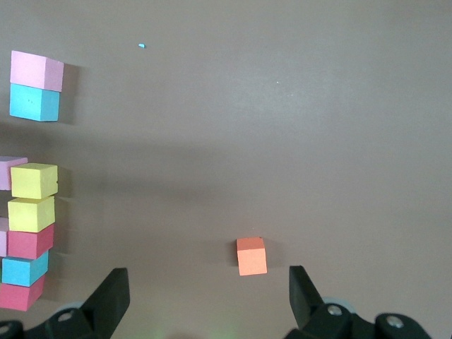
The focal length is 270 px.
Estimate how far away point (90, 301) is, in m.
0.12
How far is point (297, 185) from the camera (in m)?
0.61
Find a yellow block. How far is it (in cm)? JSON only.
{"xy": [33, 180], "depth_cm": 54.6}
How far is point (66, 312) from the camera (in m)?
0.11
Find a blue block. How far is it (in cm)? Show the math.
Location: (30, 102)
Endpoints: (31, 119), (36, 88)
Span in pixels = √((36 - 31)² + (119 - 88)²) = 31 px
Physical span ≈ 6.0 cm
Depth = focal length · physical span / span in pixels = 270 · 6.0 / 31 = 52.3 cm
